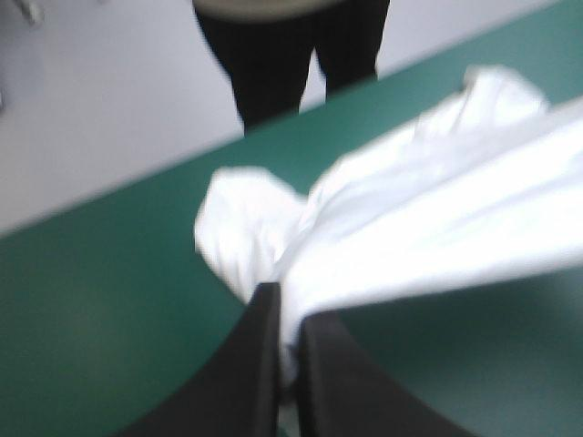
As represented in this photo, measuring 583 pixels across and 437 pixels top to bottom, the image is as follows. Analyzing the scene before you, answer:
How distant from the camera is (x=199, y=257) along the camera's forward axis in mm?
456

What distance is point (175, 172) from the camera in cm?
52.5

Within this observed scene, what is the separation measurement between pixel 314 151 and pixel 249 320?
0.432 meters

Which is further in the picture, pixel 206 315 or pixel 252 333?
pixel 206 315

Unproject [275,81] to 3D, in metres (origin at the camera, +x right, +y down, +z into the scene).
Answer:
(-0.022, -0.204, 0.800)

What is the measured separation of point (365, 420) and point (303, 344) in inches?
1.14

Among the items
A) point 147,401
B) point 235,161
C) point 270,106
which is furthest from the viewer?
point 270,106

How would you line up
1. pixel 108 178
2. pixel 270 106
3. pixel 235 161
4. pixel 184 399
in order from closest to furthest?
1. pixel 184 399
2. pixel 235 161
3. pixel 270 106
4. pixel 108 178

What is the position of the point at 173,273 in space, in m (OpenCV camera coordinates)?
(-0.114, 0.077, 0.449)

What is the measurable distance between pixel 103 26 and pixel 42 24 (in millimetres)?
355

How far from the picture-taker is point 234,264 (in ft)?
1.397

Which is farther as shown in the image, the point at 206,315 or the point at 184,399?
the point at 206,315

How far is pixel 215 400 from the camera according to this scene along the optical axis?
0.221ft

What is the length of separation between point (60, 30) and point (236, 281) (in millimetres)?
2239

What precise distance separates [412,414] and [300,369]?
1.51 inches

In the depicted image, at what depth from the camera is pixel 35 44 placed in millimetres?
2174

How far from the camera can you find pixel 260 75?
78.2 cm

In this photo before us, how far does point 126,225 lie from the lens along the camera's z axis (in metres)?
0.493

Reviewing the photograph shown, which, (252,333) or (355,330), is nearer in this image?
(252,333)

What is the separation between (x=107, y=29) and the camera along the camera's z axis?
7.005 ft

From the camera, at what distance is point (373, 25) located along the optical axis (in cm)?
80.3

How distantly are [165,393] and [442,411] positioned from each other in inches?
8.82

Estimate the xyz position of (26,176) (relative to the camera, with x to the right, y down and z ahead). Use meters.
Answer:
(-0.974, -0.075, 1.699)
